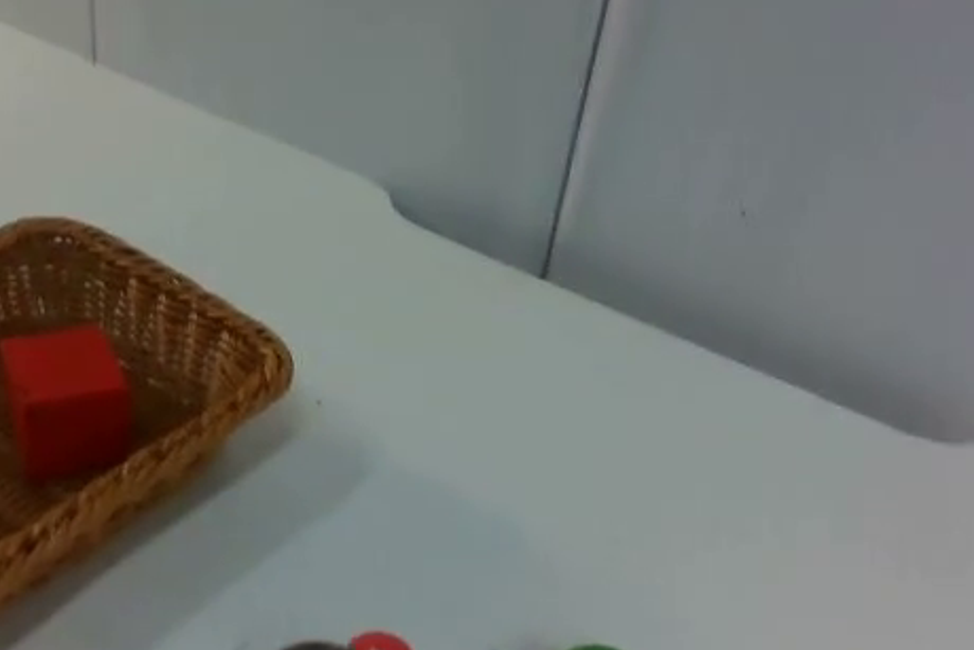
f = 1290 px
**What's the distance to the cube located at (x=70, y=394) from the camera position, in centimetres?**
58.7 cm

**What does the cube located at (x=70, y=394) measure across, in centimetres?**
5.3 cm

